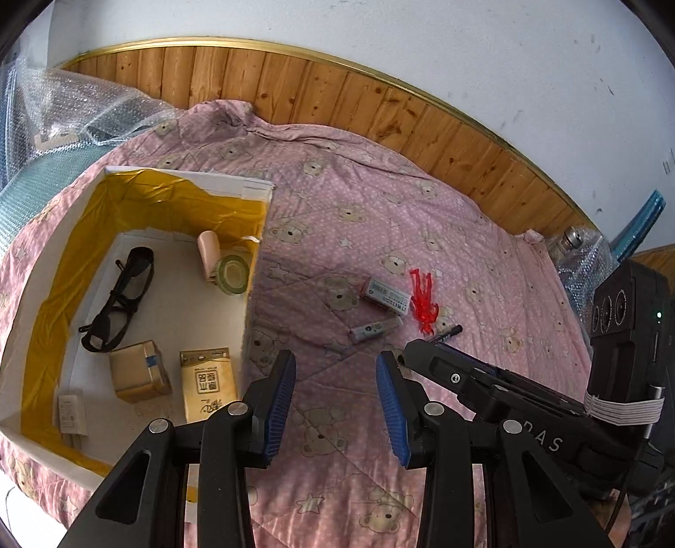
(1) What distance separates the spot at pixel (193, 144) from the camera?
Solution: 45.0 cm
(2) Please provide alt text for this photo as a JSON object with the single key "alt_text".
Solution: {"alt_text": "A black robotic gripper above a pink bear-patterned fabric, beside an open white box holding several small items."}
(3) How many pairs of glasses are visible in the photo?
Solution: There is one pair of glasses visible.
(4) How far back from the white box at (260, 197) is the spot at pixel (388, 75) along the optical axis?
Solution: 17.1 cm
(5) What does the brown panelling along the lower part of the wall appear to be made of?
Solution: The panelling appears to be made of wood.
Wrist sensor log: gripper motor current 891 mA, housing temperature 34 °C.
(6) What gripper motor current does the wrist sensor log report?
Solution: 891 mA
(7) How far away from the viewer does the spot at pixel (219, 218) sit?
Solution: 30.5 cm
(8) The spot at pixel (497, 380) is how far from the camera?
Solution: 10.6 cm
